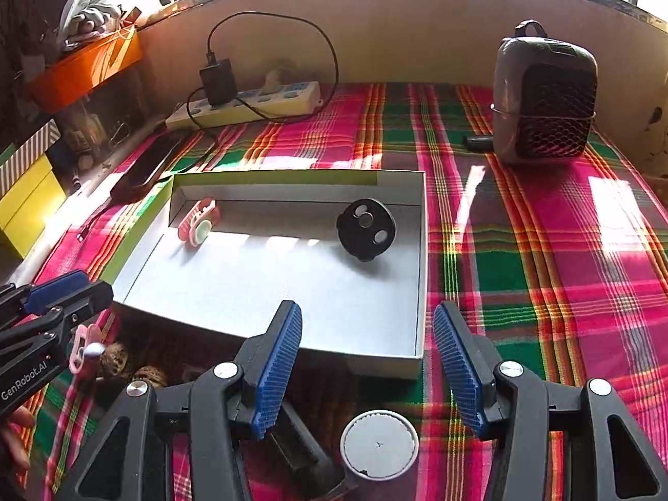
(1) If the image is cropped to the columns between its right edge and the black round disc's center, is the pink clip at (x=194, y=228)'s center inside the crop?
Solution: no
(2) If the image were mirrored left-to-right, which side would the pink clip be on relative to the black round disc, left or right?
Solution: right
